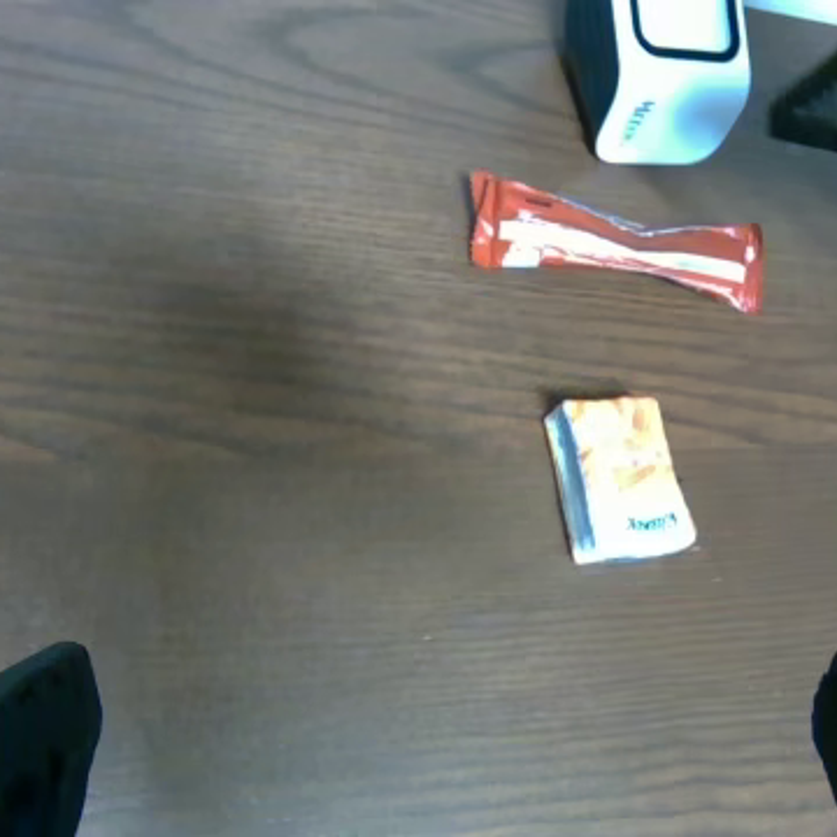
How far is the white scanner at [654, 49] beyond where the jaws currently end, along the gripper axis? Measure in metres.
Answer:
About 0.379 metres.
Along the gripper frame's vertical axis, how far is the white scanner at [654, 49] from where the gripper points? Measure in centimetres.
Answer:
7.3 centimetres up.
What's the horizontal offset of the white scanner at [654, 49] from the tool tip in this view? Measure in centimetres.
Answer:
10.5 centimetres to the right.
